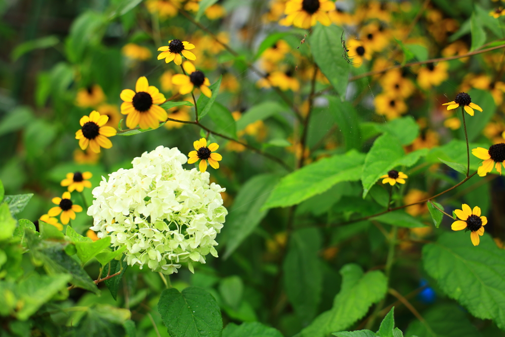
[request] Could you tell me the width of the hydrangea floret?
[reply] 10.7 cm
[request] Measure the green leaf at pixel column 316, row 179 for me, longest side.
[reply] 11.7 cm
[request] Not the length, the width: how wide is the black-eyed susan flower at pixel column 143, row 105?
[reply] 4.0 cm
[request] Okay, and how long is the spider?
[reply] 3.7 cm
